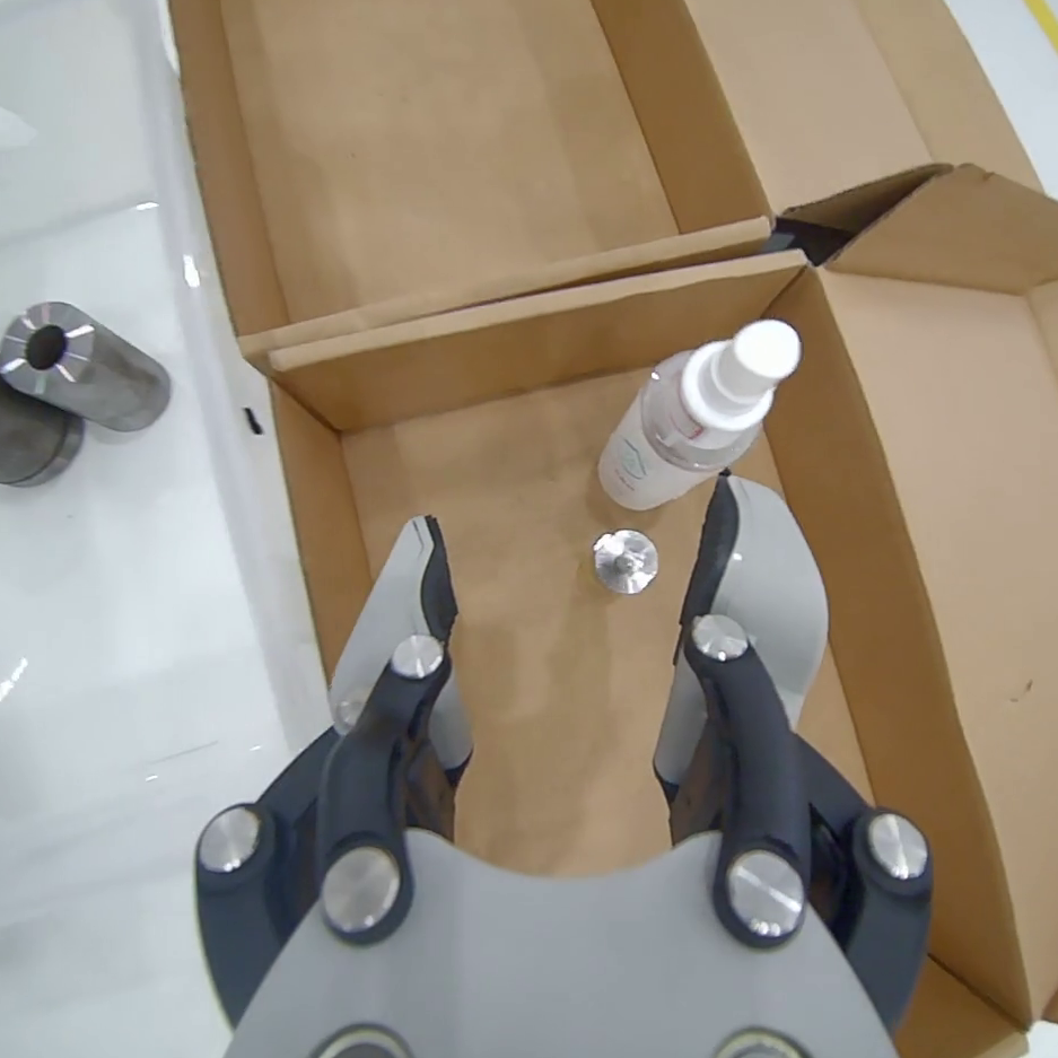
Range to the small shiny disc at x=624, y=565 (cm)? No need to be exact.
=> Maybe 24 cm.
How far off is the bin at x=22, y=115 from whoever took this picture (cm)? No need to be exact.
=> I'd estimate 20 cm.
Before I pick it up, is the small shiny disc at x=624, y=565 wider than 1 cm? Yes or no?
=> yes
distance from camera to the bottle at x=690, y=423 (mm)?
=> It's 155 mm away.
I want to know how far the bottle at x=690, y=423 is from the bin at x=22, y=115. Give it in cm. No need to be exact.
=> Approximately 30 cm.
